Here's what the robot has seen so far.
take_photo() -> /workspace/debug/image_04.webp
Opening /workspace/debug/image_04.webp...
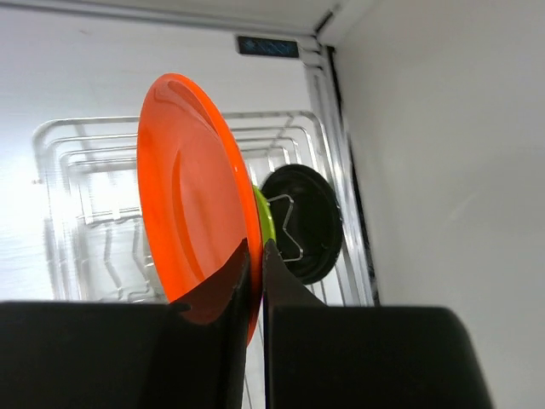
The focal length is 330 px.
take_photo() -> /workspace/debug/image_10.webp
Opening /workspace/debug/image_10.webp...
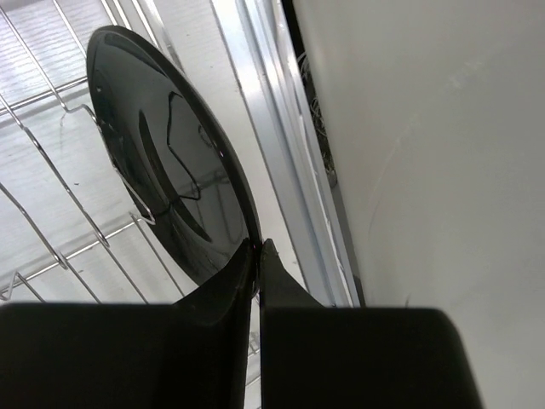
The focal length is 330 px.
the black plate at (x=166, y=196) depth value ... 0.204 m
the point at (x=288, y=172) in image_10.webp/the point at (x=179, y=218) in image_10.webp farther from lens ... the point at (x=288, y=172) in image_10.webp
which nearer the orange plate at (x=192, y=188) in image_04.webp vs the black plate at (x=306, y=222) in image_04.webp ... the orange plate
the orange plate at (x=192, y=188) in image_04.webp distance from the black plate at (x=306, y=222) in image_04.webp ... 0.222 m
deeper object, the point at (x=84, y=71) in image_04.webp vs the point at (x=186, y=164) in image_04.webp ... the point at (x=84, y=71) in image_04.webp
